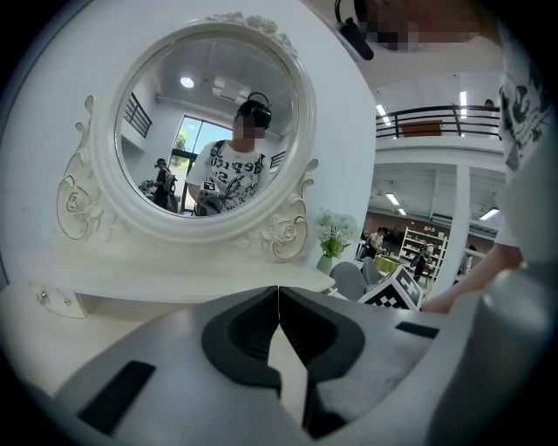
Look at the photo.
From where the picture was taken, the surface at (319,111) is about 367 millimetres away.
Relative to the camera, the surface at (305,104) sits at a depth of 303 millimetres.
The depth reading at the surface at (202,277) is 240 millimetres.
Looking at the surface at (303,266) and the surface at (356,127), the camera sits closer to the surface at (303,266).
